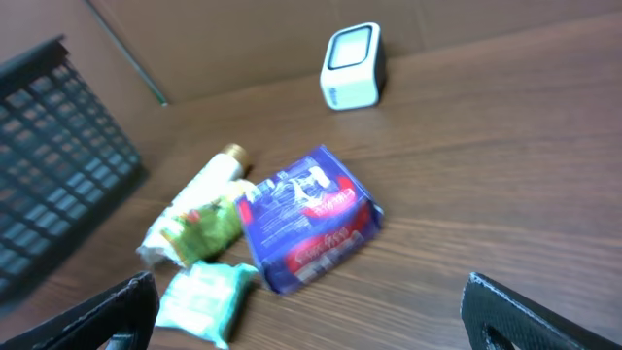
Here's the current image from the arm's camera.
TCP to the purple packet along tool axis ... 188 millimeters.
